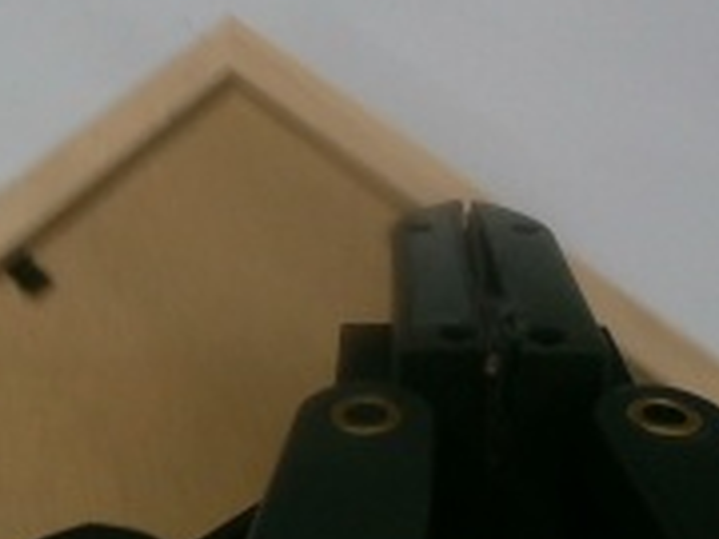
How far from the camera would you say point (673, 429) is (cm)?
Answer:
7.1 cm, roughly.
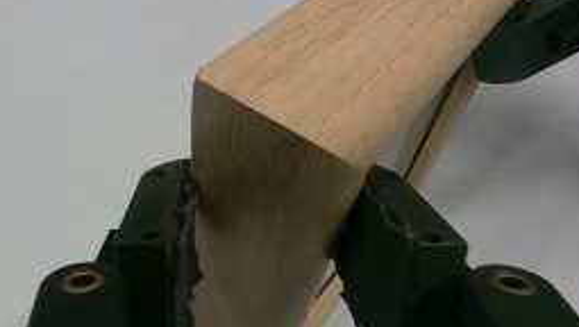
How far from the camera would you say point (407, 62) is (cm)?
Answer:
9.5 cm, roughly.
